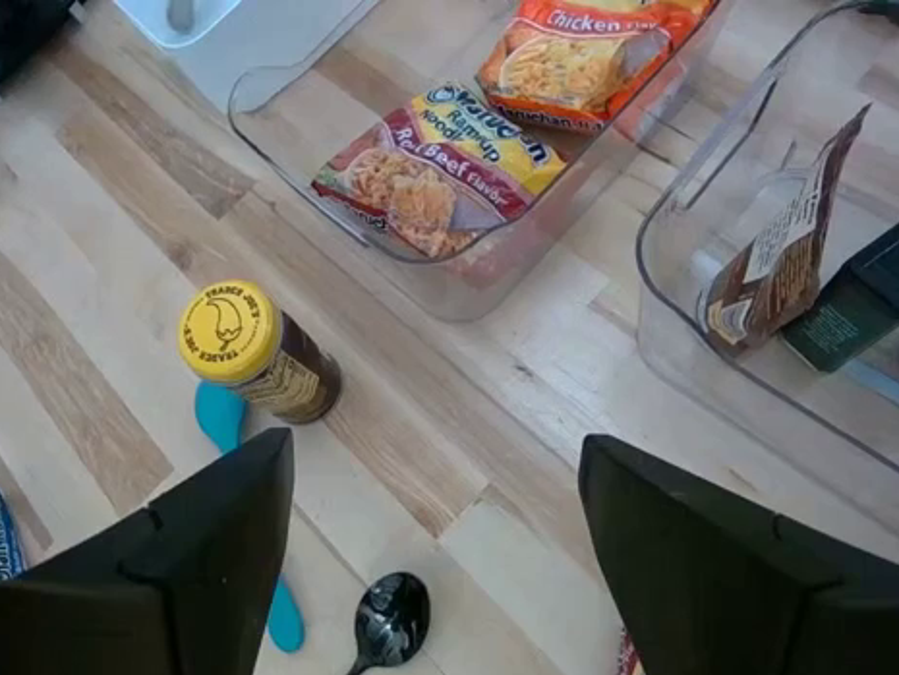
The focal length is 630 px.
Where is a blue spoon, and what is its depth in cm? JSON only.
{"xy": [289, 621], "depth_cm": 34.1}
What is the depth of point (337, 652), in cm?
33.5
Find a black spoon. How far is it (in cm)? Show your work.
Location: (395, 610)
Edges: (357, 630), (418, 648)
Span in the image = √((418 - 357)² + (648 - 630)²) = 64 px
Real span ≈ 3.2 cm
Depth = focal length · real span / span in the image = 630 · 3.2 / 64 = 31.5 cm
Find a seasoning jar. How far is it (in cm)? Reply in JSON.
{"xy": [250, 351], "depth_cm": 28.3}
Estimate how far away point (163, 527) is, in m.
0.069
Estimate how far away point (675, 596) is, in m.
0.076
